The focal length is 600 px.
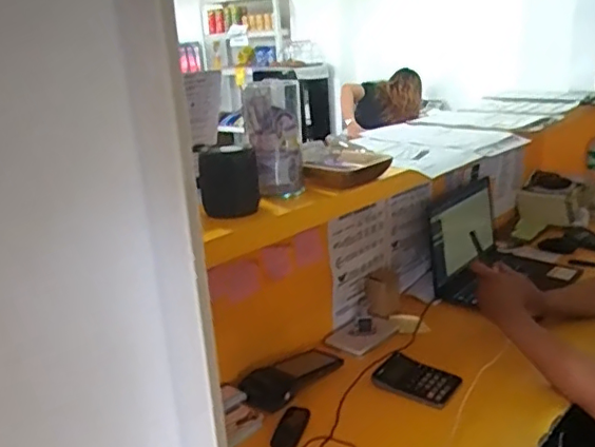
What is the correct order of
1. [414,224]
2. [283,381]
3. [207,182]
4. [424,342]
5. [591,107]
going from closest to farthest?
[207,182]
[283,381]
[424,342]
[414,224]
[591,107]

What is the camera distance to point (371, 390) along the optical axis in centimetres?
105.8

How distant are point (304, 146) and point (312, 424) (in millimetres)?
450

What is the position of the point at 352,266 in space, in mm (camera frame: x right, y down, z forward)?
(121, 93, 1318)

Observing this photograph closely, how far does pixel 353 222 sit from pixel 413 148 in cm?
20.1

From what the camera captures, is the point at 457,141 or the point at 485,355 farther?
the point at 457,141

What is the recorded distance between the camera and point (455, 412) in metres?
0.988

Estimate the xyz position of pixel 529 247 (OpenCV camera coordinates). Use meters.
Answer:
(0.708, 0.073, 1.841)

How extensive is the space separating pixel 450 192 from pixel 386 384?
0.561 metres

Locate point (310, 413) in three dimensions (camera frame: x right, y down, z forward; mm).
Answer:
(22, 314, 993)

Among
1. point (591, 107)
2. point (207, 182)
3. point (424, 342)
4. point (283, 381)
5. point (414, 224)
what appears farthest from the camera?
point (591, 107)

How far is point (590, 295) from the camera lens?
1.297 m

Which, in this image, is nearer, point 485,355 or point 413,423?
point 413,423

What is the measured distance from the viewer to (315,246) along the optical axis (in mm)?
1127

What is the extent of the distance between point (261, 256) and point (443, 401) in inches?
15.91

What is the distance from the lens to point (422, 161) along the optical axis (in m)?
1.248

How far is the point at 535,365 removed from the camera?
3.478 ft

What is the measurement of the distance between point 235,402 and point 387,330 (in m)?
0.388

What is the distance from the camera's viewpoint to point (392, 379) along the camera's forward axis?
108.1cm

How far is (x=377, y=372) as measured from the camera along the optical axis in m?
1.094

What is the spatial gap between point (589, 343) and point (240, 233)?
2.701ft

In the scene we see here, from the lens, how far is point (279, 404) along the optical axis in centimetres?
102.0

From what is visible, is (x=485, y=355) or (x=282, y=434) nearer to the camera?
(x=282, y=434)
